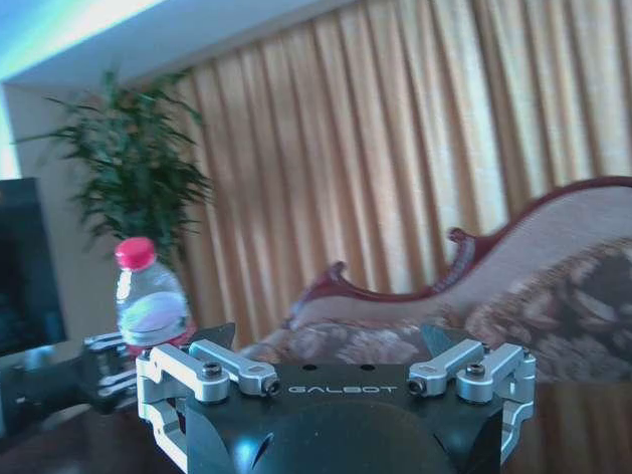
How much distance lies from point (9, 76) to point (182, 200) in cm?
127.1

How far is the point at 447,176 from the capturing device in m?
2.17

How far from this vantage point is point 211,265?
9.209 ft

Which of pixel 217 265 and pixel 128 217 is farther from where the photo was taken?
pixel 217 265

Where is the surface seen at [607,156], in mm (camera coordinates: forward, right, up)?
(1940, 1434, 399)

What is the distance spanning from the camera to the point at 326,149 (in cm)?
243.7

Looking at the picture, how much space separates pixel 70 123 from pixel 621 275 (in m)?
3.04

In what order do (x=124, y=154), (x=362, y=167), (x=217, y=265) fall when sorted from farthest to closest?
1. (x=217, y=265)
2. (x=362, y=167)
3. (x=124, y=154)

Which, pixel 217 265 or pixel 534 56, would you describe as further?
pixel 217 265

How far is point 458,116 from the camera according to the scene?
2.14 m

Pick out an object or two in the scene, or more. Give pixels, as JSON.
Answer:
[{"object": "held bottle", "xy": [149, 297]}]

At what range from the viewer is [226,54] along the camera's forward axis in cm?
262.3

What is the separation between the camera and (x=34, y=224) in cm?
214.8

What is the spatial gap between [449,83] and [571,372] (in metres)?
1.56

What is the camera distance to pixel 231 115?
2.65 metres

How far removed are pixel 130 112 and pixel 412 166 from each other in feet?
5.28

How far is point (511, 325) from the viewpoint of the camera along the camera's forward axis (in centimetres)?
136.2

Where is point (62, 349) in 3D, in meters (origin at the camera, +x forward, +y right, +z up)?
(2.399, -1.576, -0.705)
